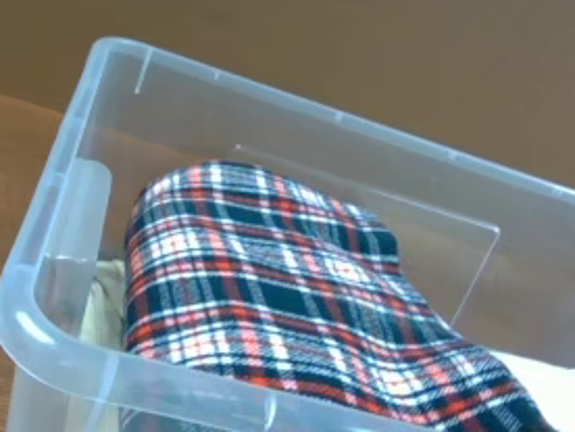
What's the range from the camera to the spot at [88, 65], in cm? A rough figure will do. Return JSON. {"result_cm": 32}
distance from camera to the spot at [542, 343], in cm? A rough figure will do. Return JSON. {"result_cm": 52}
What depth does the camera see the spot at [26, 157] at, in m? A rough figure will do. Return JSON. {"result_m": 0.50}
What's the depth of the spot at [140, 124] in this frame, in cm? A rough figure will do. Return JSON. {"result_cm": 40}
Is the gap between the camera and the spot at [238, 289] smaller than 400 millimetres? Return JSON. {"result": true}
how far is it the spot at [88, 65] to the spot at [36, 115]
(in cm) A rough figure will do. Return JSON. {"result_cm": 27}
